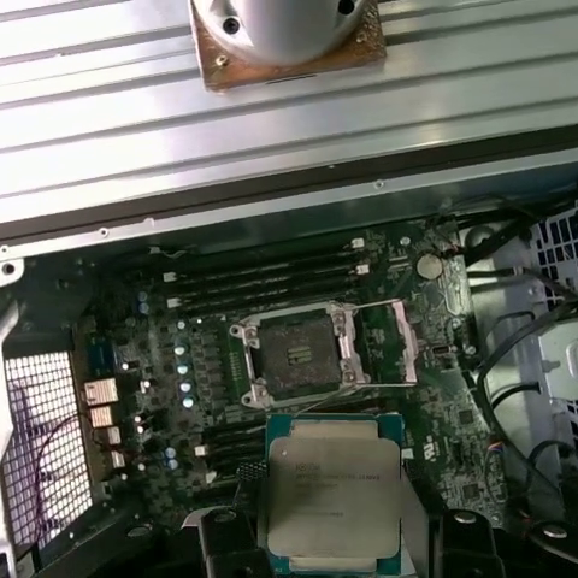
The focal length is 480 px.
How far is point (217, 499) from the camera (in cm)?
37.0
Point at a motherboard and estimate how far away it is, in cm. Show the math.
Location: (349, 322)
Edges: (90, 409), (459, 371)
Apparent span = sqrt((459 - 90)**2 + (409 - 371)**2) = 371 px
Actual span ~ 28.3 cm
Depth = focal length * actual span / apparent span = 480 * 28.3 / 371 = 36.6 cm
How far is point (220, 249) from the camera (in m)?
0.382
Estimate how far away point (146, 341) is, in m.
0.380
